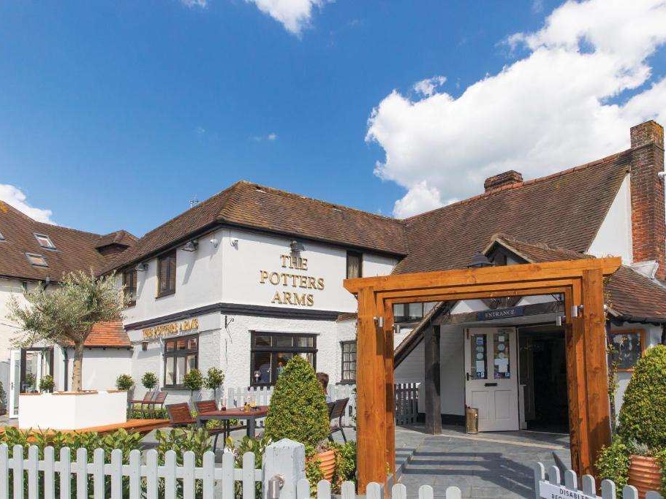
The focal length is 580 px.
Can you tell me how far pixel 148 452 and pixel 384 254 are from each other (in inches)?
606

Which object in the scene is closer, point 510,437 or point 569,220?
point 510,437

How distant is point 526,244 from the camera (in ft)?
39.1

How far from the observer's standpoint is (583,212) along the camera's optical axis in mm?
14643

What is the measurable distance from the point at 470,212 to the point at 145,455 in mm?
15852

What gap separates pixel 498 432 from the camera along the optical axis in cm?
1207

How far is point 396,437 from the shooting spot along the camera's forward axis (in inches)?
451

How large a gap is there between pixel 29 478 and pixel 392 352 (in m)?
4.14

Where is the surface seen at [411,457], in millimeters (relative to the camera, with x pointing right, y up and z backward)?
(1256, -3314, -9232)

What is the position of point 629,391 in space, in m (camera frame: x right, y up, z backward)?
(3.12, -1.50, -6.10)

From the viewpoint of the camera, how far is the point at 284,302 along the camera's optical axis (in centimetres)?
1726

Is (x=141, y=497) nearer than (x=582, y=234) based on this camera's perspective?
Yes

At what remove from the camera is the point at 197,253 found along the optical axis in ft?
56.7

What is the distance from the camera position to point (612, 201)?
14194mm

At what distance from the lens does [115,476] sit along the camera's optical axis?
5066mm

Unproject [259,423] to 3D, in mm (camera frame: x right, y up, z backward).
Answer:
(-1858, -4382, -14648)

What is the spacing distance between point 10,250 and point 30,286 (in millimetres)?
2098

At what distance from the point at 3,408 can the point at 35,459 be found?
17319mm

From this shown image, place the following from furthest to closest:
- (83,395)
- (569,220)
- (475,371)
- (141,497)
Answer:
(569,220) → (475,371) → (83,395) → (141,497)

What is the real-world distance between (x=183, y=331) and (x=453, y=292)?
12.4m

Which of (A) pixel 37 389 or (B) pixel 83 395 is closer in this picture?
(B) pixel 83 395

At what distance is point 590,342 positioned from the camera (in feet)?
20.3

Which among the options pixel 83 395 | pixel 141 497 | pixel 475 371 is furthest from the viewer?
pixel 475 371
